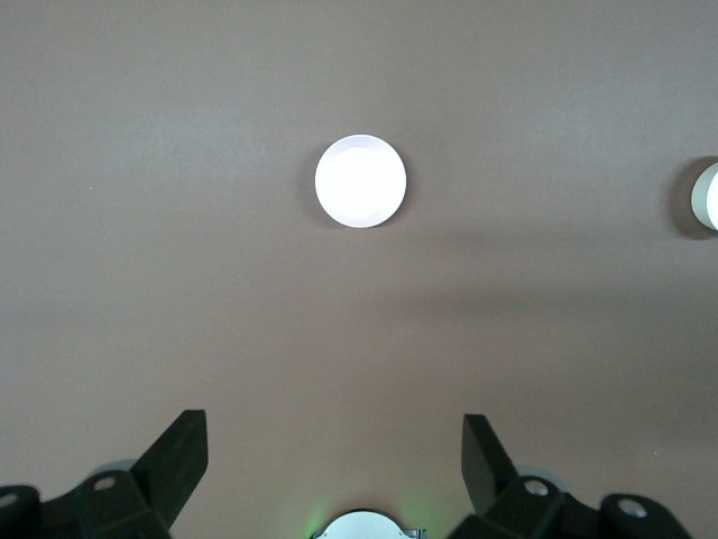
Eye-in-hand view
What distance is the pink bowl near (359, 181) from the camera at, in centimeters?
approximately 60.7 cm

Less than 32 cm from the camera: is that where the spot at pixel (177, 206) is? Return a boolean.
false

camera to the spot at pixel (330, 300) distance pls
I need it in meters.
approximately 0.642 m

